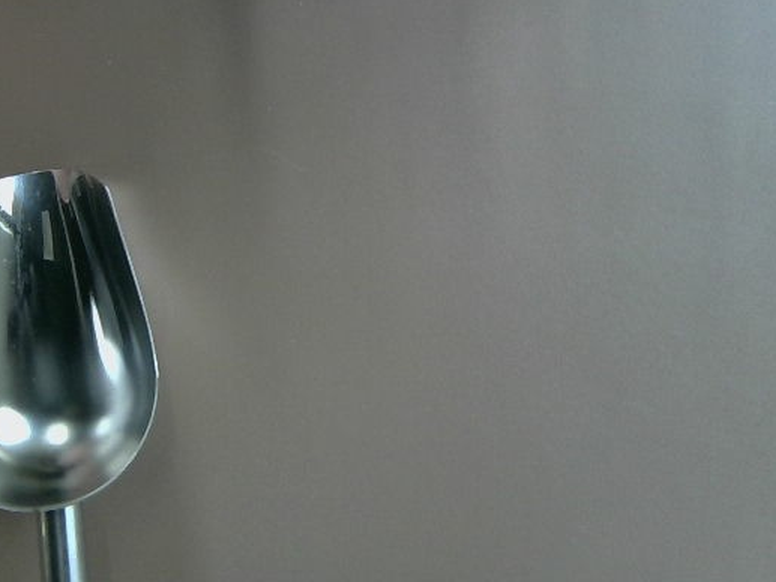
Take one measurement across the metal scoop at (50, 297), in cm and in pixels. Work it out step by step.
Actual size ≈ 14.5 cm
Opposite edges: (30, 510), (63, 173)
Apparent size = √((63 − 30)² + (510 − 173)²) = 339 px
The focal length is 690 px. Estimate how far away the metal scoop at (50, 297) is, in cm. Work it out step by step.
Depth = focal length × actual size / apparent size = 690 × 14.5 / 339 = 29.5 cm
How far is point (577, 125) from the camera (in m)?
0.342
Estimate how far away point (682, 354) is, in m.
0.345
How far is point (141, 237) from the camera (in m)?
0.331
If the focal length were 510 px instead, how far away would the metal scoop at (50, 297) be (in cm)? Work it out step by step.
Depth = focal length × actual size / apparent size = 510 × 14.5 / 339 = 21.8 cm
